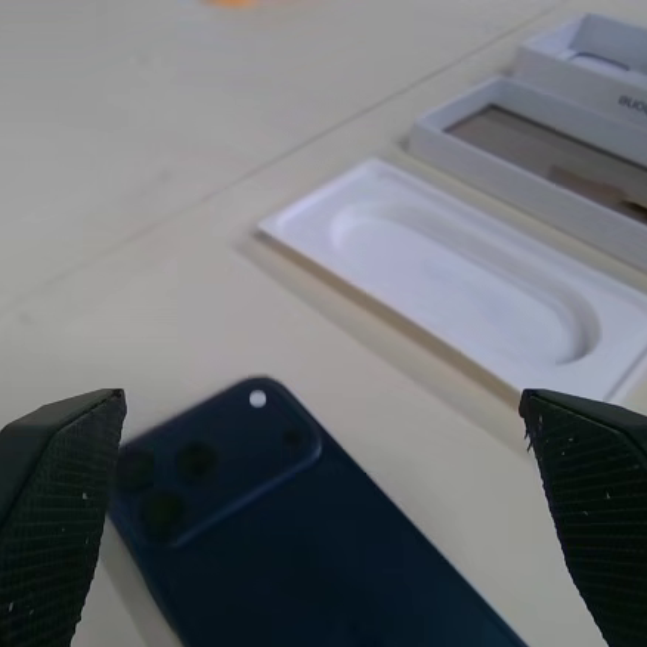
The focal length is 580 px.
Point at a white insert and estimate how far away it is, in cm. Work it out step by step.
Position in the image: (548, 324)
Edge pixels: (301, 200), (641, 371)
Apparent size = √((641 - 301)² + (371 - 200)²) = 381 px
Real size ≈ 17.3 cm
Depth = focal length × real size / apparent size = 580 × 17.3 / 381 = 26.3 cm
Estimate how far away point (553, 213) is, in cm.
29.2
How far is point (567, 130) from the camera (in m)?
0.36
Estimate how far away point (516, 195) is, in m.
0.30
